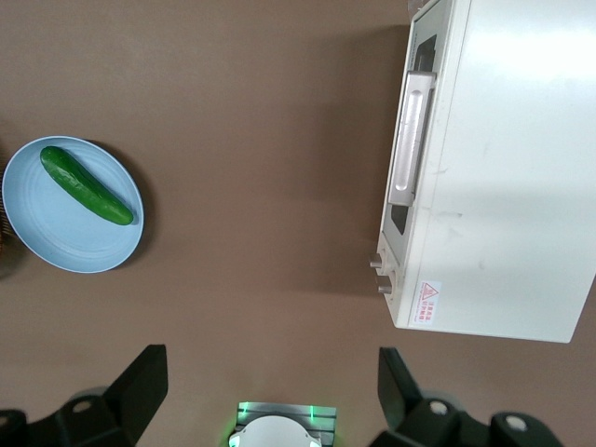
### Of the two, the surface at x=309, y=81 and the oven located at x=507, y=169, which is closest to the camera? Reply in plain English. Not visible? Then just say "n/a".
When the surface at x=309, y=81 and the oven located at x=507, y=169 are compared by distance to the camera, the closer is the oven located at x=507, y=169.

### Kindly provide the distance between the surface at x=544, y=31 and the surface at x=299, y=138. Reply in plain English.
The 3D distance between the surface at x=544, y=31 and the surface at x=299, y=138 comes to 32.4 centimeters.

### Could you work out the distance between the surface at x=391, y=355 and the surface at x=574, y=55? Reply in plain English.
The straight-line distance between the surface at x=391, y=355 and the surface at x=574, y=55 is 34.4 centimeters.

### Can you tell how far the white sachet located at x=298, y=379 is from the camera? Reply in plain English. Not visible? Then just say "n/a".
n/a

